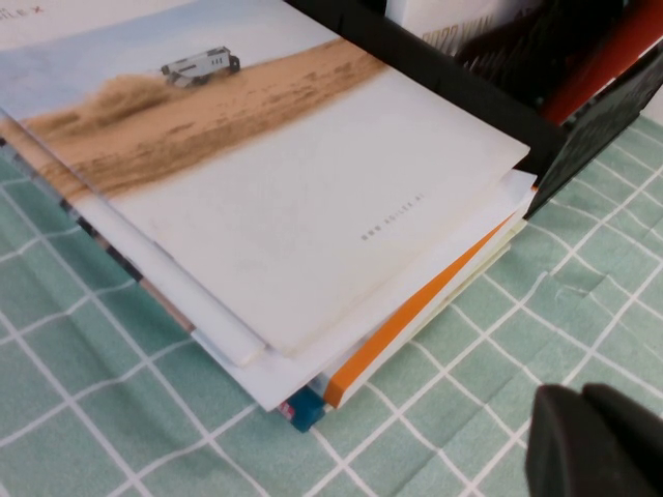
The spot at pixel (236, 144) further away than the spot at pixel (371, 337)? yes
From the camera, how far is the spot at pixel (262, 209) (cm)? 30 cm
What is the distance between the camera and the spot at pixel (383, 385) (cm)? 32 cm
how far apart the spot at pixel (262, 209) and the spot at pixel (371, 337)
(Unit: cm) 8 cm
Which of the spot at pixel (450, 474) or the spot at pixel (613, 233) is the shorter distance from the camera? the spot at pixel (450, 474)
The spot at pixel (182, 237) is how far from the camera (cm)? 28 cm
